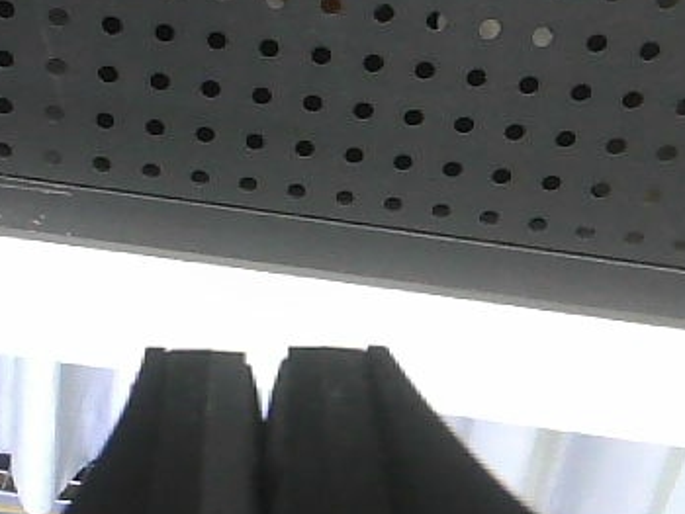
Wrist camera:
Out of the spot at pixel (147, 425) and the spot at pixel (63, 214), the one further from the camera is the spot at pixel (63, 214).
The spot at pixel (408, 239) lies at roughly 32.5 cm from the camera.
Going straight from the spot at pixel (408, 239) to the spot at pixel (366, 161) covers 3.3 cm.
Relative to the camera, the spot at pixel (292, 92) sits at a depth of 29.5 cm.
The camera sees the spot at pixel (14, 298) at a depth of 31.3 cm.
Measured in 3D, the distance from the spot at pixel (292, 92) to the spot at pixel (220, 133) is 2.7 cm.
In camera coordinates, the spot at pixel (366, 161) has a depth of 30.9 cm.
